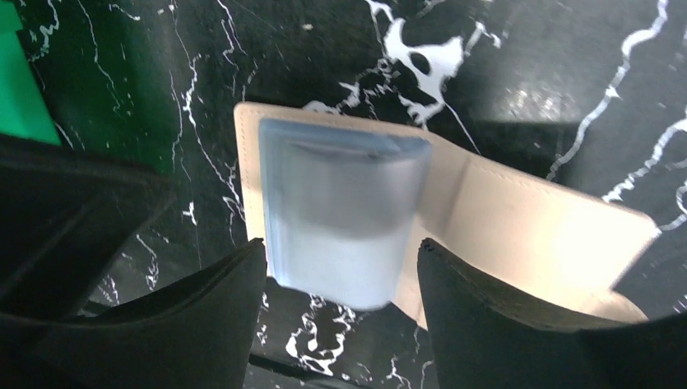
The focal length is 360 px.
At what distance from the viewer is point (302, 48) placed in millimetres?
135

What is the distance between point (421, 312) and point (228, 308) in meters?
0.135

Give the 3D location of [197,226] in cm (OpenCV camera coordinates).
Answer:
(-8.5, 1.9, 20.8)

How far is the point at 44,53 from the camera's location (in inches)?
6.39

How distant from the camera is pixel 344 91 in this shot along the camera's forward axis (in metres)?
0.141

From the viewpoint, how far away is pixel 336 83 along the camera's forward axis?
14.0cm

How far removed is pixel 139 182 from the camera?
0.137m

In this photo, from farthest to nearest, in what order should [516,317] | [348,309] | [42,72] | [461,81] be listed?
[348,309] > [42,72] > [461,81] > [516,317]

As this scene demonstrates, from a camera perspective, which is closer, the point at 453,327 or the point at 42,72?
the point at 453,327

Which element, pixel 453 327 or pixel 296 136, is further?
pixel 296 136

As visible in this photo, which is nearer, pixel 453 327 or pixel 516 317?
pixel 516 317

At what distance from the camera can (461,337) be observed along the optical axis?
3.64 inches

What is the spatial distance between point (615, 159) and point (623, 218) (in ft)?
0.092

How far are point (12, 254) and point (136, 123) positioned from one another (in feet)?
0.291

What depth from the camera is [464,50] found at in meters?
0.123

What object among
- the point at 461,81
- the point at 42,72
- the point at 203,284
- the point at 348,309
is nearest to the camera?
the point at 203,284

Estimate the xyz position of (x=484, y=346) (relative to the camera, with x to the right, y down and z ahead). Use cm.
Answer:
(3.1, 3.4, 7.8)

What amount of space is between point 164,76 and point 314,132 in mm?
72

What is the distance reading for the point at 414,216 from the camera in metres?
0.164

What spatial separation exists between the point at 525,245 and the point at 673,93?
2.84 inches

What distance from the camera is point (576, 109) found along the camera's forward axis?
12.5 cm

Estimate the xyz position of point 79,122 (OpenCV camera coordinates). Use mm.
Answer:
(-135, -37, 182)

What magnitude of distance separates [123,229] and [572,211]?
0.178m
